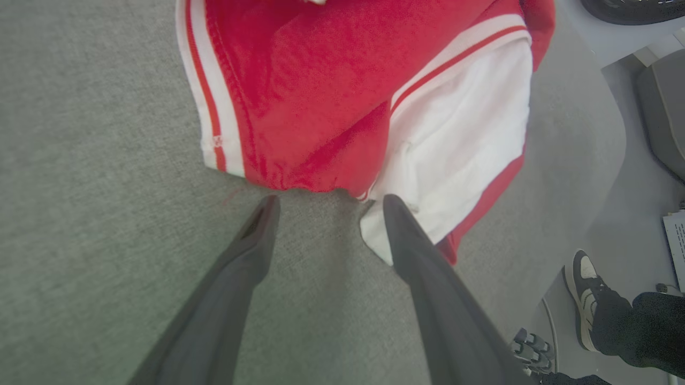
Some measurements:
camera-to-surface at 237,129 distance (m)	0.12
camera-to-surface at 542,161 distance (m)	0.23
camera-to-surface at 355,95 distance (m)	0.12
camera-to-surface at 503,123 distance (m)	0.14
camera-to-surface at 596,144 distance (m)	0.28
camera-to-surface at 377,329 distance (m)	0.14
